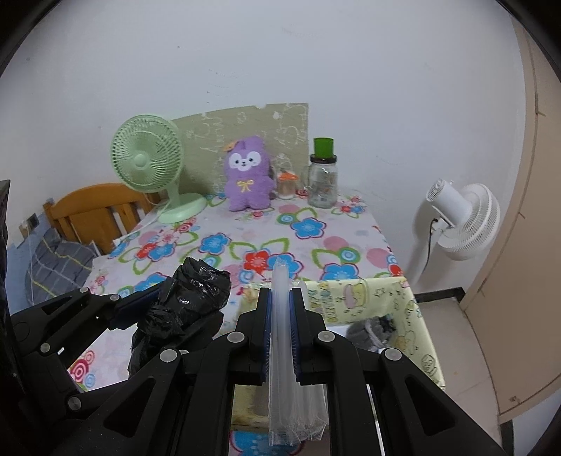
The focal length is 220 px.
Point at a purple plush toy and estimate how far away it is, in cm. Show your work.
Pixel: (247, 175)
Edge pixels: (226, 179), (269, 170)
Span in pixels = sqrt((269 - 226)**2 + (179 - 170)**2) = 44 px
True span ~ 12.4 cm
Distance from the camera = focal length * true span / span in pixels = 220 * 12.4 / 44 = 62.0 cm
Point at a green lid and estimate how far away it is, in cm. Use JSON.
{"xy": [324, 148], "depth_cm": 49.8}
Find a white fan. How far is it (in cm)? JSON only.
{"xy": [462, 218], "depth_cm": 50.6}
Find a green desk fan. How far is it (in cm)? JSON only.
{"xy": [151, 164], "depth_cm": 44.1}
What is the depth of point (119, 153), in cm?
41.2
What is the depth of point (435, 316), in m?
1.00
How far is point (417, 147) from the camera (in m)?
0.58
